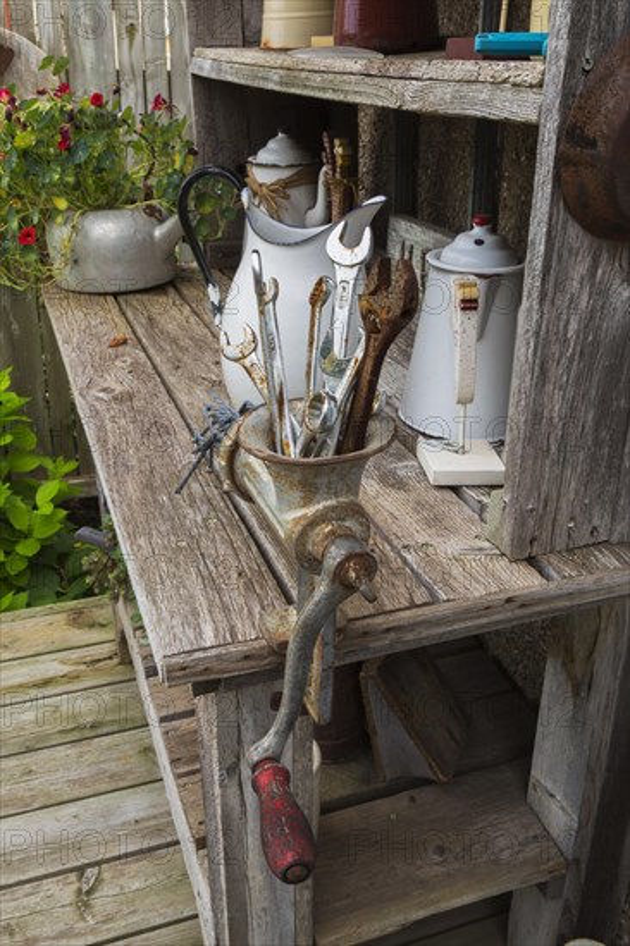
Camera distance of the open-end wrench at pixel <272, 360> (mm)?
1207 millimetres

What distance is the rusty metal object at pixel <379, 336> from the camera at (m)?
1.133 metres

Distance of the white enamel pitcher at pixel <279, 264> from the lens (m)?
1.475 metres

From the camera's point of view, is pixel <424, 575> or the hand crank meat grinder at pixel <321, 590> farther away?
Pixel <424, 575>

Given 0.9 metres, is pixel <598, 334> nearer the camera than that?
No

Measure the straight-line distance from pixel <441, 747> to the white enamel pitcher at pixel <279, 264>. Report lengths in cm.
56.9 centimetres

